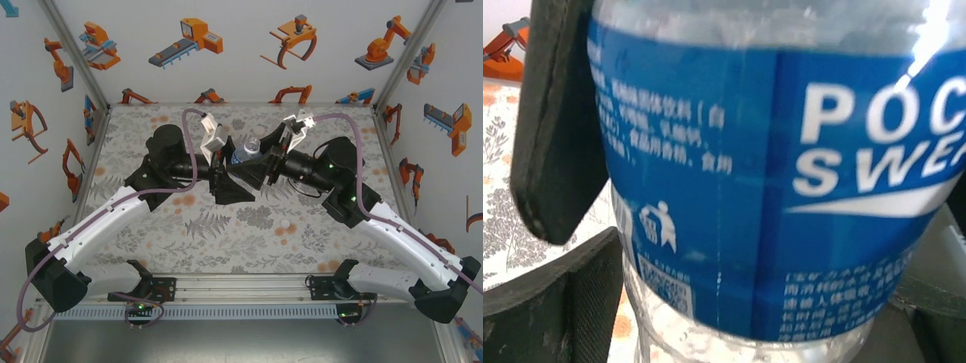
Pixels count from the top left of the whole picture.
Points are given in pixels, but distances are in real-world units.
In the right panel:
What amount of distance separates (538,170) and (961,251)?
0.80 metres

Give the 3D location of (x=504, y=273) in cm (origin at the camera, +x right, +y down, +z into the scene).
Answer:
(-26.6, 11.2, 44.8)

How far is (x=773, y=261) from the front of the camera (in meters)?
0.06

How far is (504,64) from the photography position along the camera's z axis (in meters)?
0.70

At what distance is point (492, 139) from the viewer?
57.1 cm

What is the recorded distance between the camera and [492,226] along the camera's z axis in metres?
0.48

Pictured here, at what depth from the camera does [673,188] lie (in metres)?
0.06

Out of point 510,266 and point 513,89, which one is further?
point 513,89

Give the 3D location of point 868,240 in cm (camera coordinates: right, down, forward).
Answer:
(2.4, 1.0, 6.4)

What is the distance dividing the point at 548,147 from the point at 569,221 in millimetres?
14

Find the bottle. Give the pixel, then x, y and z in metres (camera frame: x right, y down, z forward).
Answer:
(795,177), at (0.010, -0.001, 0.056)

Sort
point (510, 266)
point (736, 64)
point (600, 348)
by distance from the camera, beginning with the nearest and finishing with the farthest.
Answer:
point (736, 64), point (600, 348), point (510, 266)

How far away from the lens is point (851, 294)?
2.77 inches

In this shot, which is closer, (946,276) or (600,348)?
(600,348)

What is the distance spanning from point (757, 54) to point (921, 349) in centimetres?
6.4

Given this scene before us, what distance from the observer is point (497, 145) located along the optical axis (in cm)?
56.7

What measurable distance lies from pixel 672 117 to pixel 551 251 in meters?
0.49

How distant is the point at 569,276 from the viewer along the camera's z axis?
0.09 meters
